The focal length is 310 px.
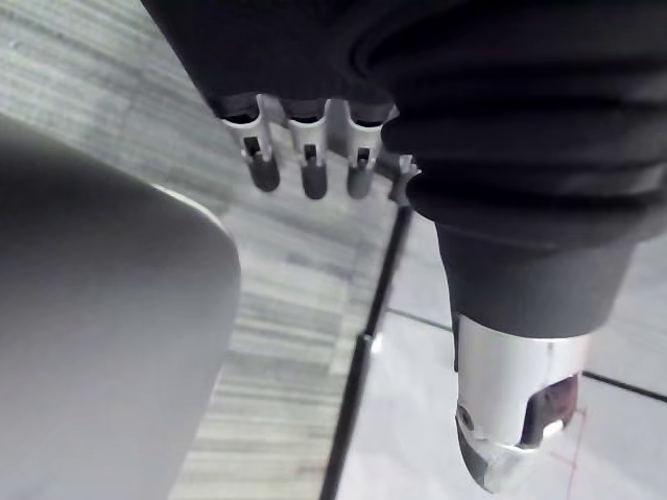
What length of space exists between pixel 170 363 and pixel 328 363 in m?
0.641

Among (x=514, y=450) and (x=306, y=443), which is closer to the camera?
(x=514, y=450)

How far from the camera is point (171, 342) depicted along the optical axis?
10.8cm

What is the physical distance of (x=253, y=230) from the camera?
632 millimetres

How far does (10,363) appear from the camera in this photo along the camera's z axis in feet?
0.271

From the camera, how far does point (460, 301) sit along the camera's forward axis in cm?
7.3

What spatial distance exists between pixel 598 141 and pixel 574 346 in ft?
0.129

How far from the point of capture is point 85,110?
516 mm

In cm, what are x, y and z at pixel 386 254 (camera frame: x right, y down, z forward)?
(13.3, 1.1, 77.4)

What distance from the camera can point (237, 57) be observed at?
83mm

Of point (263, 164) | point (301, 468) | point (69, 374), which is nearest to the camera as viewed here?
point (69, 374)

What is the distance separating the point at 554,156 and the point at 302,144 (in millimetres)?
130

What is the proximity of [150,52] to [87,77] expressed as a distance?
0.359 feet

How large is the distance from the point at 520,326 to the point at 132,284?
0.108 metres

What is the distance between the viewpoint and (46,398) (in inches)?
3.43

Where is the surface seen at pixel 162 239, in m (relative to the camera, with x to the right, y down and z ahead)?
(-0.058, -0.003, 0.108)

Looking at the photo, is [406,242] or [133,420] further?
[406,242]

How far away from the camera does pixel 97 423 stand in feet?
0.313

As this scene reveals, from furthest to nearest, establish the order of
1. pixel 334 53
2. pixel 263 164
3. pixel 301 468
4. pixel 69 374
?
pixel 301 468 → pixel 263 164 → pixel 69 374 → pixel 334 53

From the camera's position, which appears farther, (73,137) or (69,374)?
(73,137)

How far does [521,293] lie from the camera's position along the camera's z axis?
0.060 m

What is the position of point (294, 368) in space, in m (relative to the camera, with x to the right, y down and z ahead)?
(-0.083, 0.258, 0.674)
